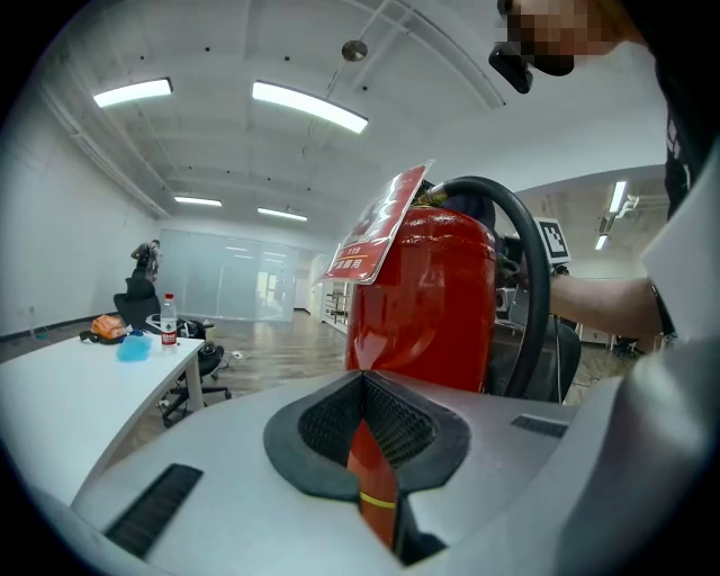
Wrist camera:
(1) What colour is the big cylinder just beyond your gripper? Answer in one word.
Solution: Red
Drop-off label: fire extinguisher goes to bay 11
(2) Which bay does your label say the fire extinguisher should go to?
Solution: It should go to bay 11.
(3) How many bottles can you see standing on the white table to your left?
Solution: Just one
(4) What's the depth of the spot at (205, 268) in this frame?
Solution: 3.84 m
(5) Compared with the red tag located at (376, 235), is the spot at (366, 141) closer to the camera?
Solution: no
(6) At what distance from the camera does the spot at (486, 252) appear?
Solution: 0.11 m
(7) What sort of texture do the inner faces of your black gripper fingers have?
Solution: They have a fine, mesh-like texture.
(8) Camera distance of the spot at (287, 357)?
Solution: 2.41 m
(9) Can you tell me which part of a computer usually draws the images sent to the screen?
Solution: The graphics processor (GPU)
